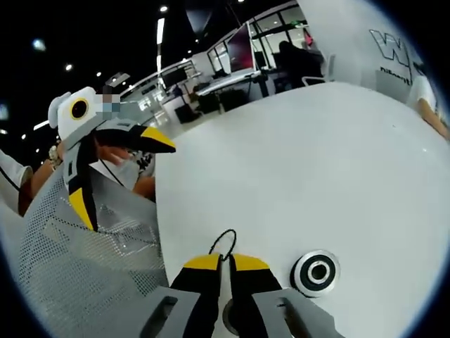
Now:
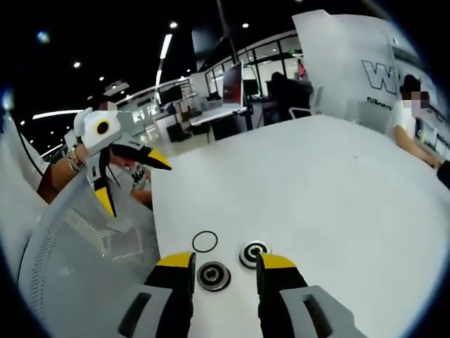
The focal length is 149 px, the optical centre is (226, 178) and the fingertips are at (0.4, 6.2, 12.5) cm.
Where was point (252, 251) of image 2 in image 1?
[314, 268]
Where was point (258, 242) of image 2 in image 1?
[321, 254]
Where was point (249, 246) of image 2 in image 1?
[311, 262]
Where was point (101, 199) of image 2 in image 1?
[75, 206]
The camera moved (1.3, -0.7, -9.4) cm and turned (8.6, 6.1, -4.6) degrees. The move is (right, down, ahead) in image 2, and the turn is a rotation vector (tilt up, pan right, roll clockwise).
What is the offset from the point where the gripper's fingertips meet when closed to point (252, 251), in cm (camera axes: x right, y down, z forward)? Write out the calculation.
Same point in image 1: (314, 268)
Lens distortion: too large to triangulate
Depth ≈ 17.8 cm
Right of the camera ≈ 3.3 cm
Down from the camera ≈ 9.5 cm
Offset = (right, down, depth) − fingertips = (3.3, 9.5, 17.8) − (0.4, 6.2, 12.5) = (2.9, 3.3, 5.3) cm
Between the fingers? no
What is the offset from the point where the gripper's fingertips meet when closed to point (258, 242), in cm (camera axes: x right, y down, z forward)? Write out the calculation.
Same point in image 1: (321, 254)
Lens distortion: too large to triangulate
Depth ≈ 18.7 cm
Right of the camera ≈ 4.3 cm
Down from the camera ≈ 8.7 cm
Offset = (right, down, depth) − fingertips = (4.3, 8.7, 18.7) − (0.4, 6.2, 12.5) = (3.9, 2.5, 6.2) cm
Between the fingers? no
